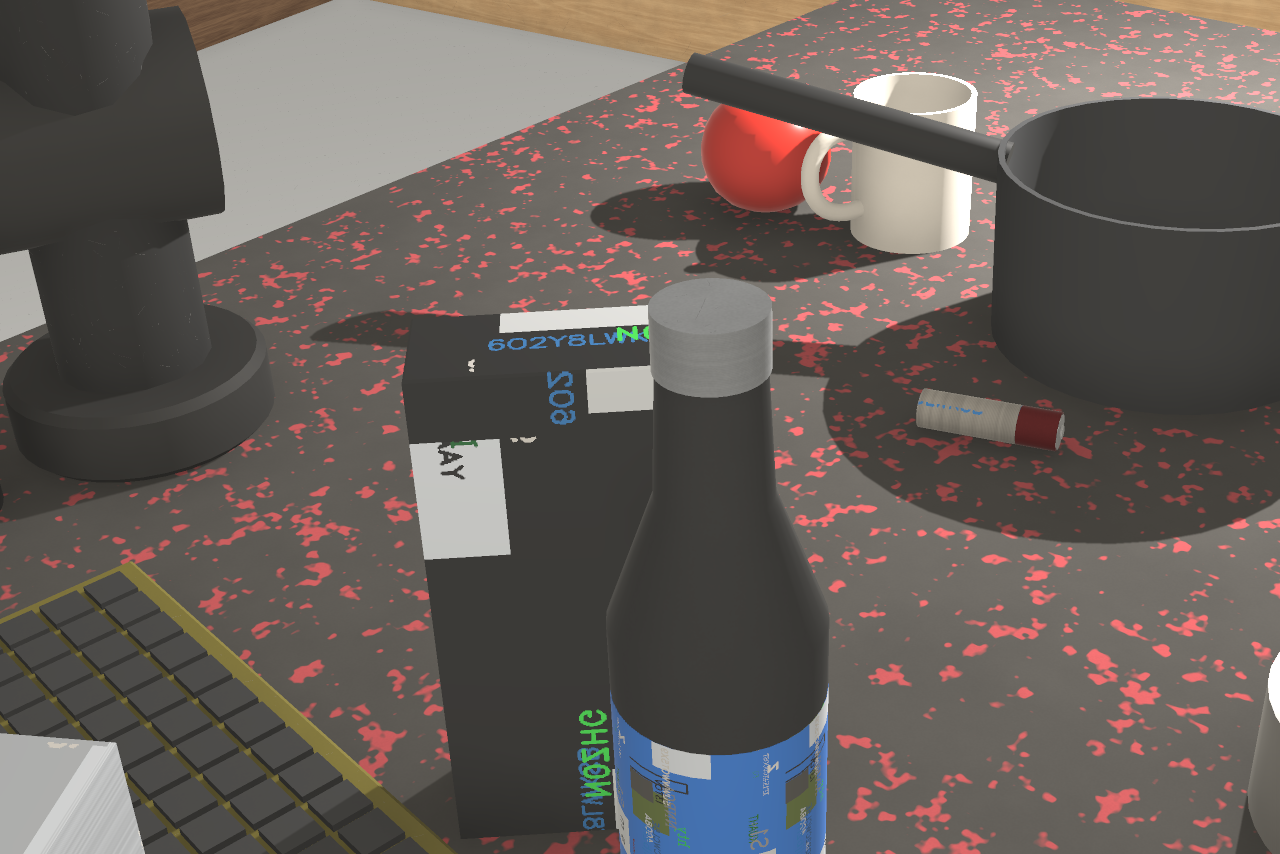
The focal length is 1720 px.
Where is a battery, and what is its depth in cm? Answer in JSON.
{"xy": [990, 419], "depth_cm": 78.1}
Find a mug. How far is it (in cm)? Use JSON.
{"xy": [898, 185], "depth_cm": 94.8}
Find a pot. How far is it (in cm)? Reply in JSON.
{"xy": [1088, 270], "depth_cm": 78.6}
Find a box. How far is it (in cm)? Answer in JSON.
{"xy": [529, 548], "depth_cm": 52.5}
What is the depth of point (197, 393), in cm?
79.0
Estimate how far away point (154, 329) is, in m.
0.786
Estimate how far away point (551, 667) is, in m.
0.549
